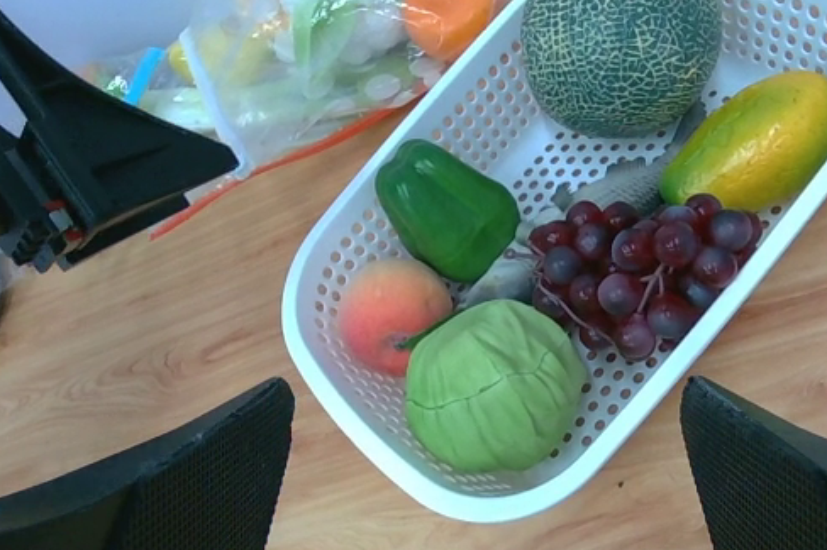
Is the white basket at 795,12 positioned less than 0.18 meters from the arm's fingertips? (yes/no)
no
would 0.4 meters of forward travel leave the gripper short of the yellow-green fruit at 768,139
(yes/no)
no
Camera view: the yellow-green fruit at 768,139 left or right of the gripper?
Compared with the jaws, the yellow-green fruit at 768,139 is off to the right.
